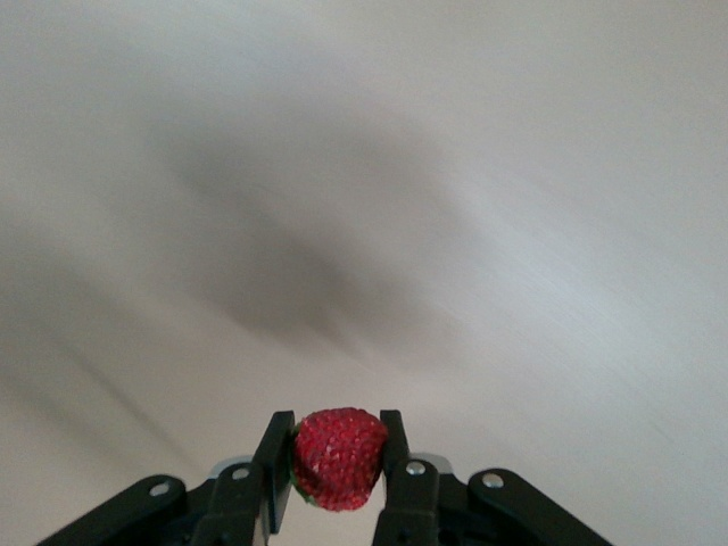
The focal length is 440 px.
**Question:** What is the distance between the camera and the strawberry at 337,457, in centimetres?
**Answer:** Its depth is about 13.0 cm.

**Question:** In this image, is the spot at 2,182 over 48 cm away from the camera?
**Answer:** Nope.

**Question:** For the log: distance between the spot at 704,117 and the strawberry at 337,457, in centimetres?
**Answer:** approx 20.9 cm

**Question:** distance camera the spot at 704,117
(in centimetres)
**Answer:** About 19.1 cm from the camera.

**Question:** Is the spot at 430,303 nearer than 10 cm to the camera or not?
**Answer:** Nope.

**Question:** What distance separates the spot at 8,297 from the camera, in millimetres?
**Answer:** Estimated at 244 mm.

